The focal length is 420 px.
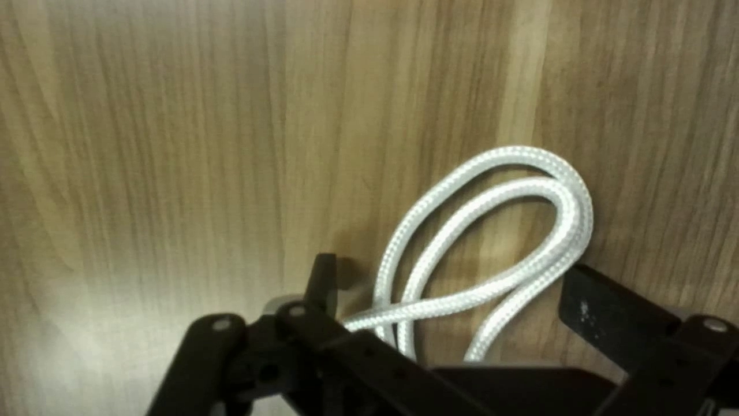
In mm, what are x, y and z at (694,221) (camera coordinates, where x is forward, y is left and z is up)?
(138, -105, -3)

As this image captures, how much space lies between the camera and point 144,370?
18.4 cm

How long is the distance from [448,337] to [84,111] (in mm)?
162

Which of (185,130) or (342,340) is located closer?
(342,340)

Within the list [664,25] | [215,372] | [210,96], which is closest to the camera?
[215,372]

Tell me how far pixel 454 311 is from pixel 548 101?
0.079m

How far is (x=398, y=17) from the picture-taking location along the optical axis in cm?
13.6

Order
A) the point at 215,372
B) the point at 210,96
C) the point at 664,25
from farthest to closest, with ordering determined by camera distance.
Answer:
the point at 210,96
the point at 664,25
the point at 215,372

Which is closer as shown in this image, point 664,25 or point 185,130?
point 664,25

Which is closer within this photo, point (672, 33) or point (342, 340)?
point (342, 340)

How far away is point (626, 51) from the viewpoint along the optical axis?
130 millimetres

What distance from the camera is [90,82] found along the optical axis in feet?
0.511

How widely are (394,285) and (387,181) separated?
4.0 centimetres

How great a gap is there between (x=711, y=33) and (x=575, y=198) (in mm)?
60

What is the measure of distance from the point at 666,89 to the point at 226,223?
15.5 centimetres

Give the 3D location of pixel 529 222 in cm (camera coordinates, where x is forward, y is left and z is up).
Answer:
(14.7, -5.5, -0.4)

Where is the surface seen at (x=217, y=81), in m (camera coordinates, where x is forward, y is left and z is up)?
(0.149, 0.054, 0.045)

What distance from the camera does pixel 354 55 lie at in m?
0.141

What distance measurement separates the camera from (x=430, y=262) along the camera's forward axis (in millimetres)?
152

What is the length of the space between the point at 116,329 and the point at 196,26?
129 millimetres

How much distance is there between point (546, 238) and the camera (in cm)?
14.6

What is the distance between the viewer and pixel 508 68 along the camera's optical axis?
136 millimetres

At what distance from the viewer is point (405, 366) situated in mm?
86
